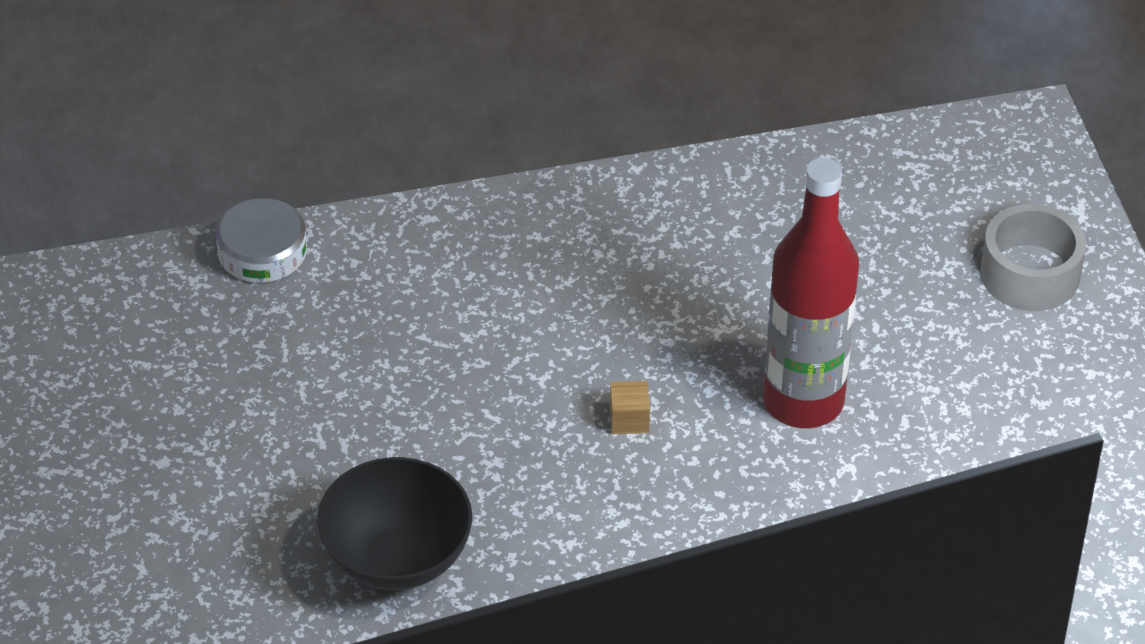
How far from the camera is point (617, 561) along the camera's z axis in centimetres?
305.9

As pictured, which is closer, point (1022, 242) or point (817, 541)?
point (817, 541)

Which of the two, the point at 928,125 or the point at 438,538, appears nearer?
the point at 438,538

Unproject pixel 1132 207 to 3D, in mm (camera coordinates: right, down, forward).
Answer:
(716, -147, 4409)

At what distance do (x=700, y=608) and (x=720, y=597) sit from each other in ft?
0.054

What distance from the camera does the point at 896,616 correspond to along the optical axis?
262.9 cm

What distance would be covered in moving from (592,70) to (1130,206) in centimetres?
72.8

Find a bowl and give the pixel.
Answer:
(394, 522)

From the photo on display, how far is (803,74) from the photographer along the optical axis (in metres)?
4.565

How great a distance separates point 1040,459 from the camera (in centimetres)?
254.2

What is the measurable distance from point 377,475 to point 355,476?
2.2cm

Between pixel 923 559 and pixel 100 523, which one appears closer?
pixel 923 559

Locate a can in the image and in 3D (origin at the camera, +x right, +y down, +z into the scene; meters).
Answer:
(261, 241), at (-0.294, -0.077, 3.265)

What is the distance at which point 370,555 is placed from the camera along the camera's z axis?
120.34 inches

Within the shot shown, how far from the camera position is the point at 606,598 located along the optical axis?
2479 millimetres

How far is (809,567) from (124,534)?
0.784 metres

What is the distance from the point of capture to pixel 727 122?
4.505 meters

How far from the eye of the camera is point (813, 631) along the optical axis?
2.604 meters

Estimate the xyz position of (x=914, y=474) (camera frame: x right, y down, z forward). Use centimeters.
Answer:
(31.0, 13.8, 312.8)
